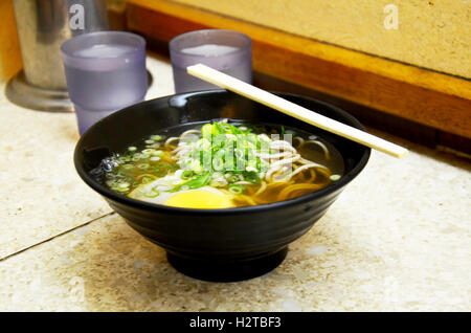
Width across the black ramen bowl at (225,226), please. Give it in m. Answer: I'd estimate 0.154 m.
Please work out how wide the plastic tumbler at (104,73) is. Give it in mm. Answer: roughly 79 mm
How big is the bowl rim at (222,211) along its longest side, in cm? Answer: 16.5 cm.
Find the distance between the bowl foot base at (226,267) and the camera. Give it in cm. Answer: It's roughly 57.3 cm from the lens.
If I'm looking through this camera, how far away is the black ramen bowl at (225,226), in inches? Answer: Estimated at 20.0 in.
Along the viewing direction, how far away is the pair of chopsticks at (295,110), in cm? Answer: Somewhere near 60.3 cm.
